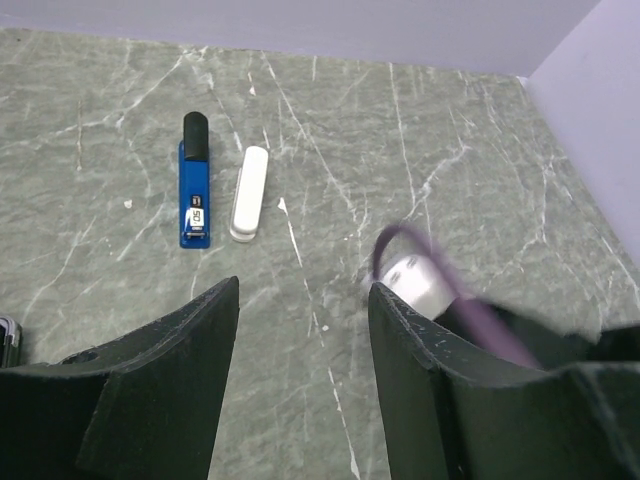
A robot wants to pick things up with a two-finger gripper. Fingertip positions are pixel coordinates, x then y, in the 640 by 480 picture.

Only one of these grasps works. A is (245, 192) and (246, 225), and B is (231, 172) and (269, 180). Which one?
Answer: B

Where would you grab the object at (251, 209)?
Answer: [[225, 194], [268, 202]]

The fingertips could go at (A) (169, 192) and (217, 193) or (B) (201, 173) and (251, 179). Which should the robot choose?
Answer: A

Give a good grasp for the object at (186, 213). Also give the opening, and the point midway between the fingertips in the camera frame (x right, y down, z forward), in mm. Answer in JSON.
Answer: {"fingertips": [[168, 181], [217, 183]], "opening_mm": 52, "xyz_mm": [-141, -68, 440]}

